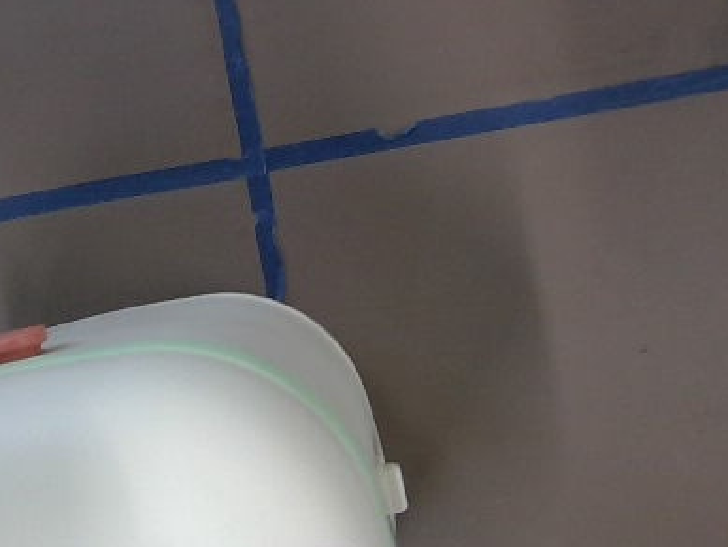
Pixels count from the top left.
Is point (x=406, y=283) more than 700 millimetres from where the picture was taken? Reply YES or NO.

NO

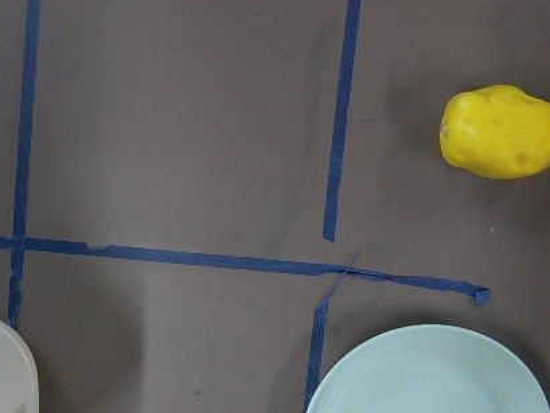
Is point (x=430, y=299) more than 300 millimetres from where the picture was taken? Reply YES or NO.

YES

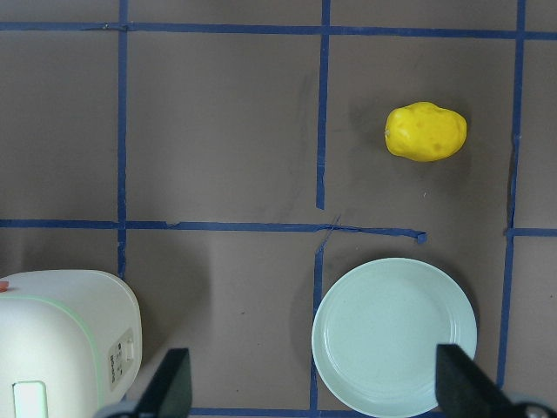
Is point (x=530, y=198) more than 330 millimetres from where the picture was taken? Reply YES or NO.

YES

